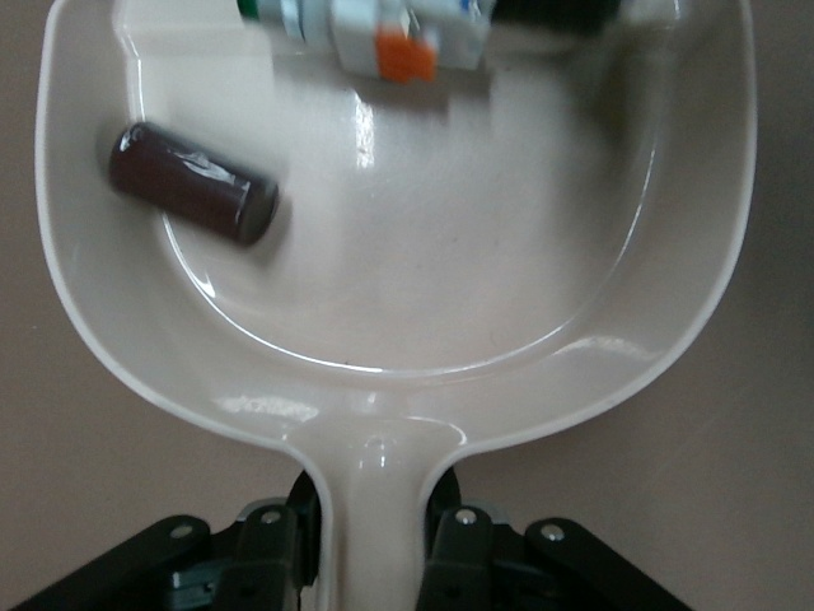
- From the camera's view, which side of the dustpan at pixel (420, 293) faces away from the dark brown cylinder at pixel (192, 182), left or right, so a sideways reach there won't hit the dark brown cylinder at pixel (192, 182)?
- right
- Once the picture is rotated 180 degrees, which would have the smaller top-origin y pixel value, the dark brown cylinder at pixel (192, 182) or the dustpan at pixel (420, 293)?
- the dustpan
- If the arm must approach the dustpan at pixel (420, 293) from the side without crossing over the dark brown cylinder at pixel (192, 182) in the image, should it come from the left or right?
- right
